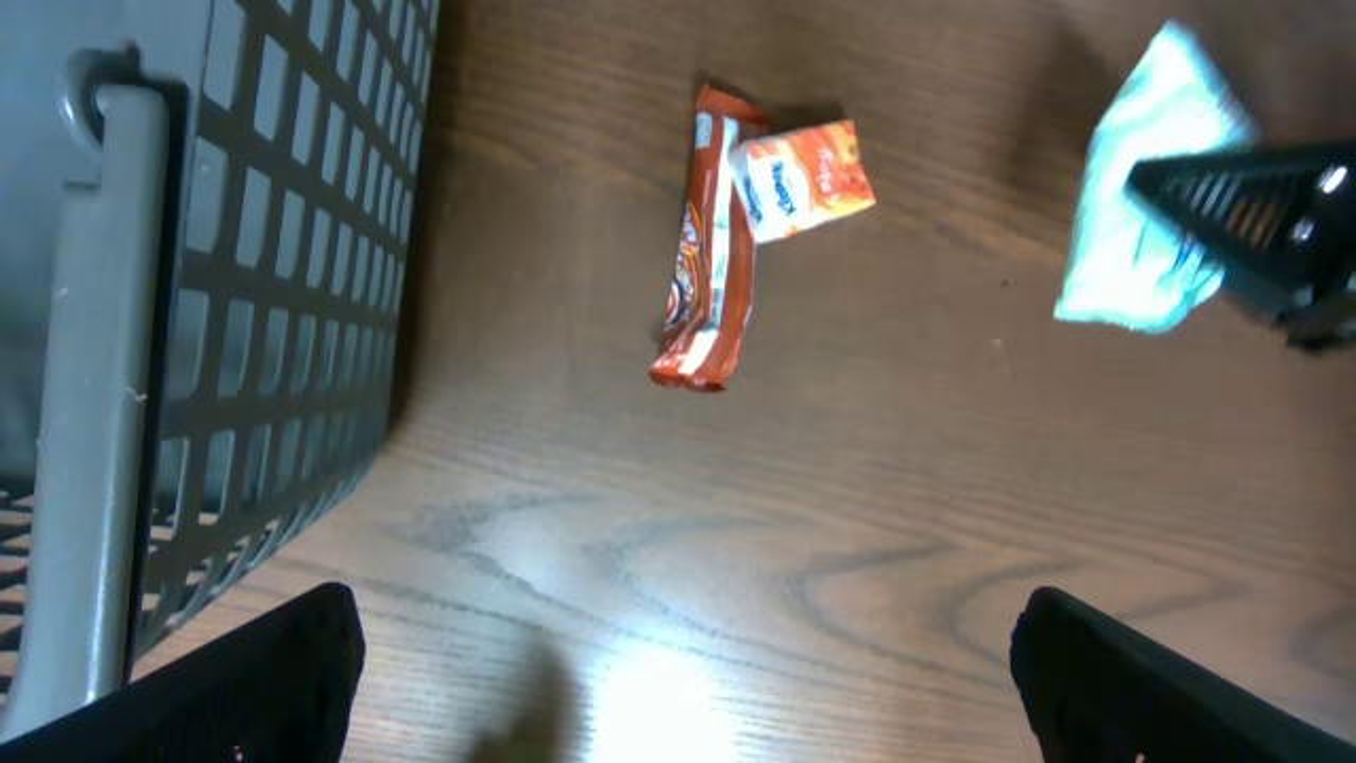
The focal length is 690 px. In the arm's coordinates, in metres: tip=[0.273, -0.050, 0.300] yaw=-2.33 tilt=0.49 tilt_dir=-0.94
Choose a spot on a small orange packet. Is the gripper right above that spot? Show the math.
Small orange packet: at (712, 272)
Spot straight below the gripper: (632, 451)
Offset right in the image ≈ 0.042 m
Offset up in the image ≈ 0.101 m
Image right, in the arm's axes = (cos(yaw), sin(yaw)) = (cos(-2.33), sin(-2.33)) = (-0.688, -0.725)
Image up, in the arm's axes = (-sin(yaw), cos(yaw)) = (0.725, -0.688)
Move = offset right × image right + offset up × image up = 0.042 × (-0.688, -0.725) + 0.101 × (0.725, -0.688) = (0.044, -0.100) m
Target = tip + move = (0.273, -0.050) + (0.044, -0.100) = (0.317, -0.150) m
Distance to move = √(0.044² + (-0.100)²) = 0.109 m
Lined up (within 0.02 m)? 0.109 ≥ 0.02, so no
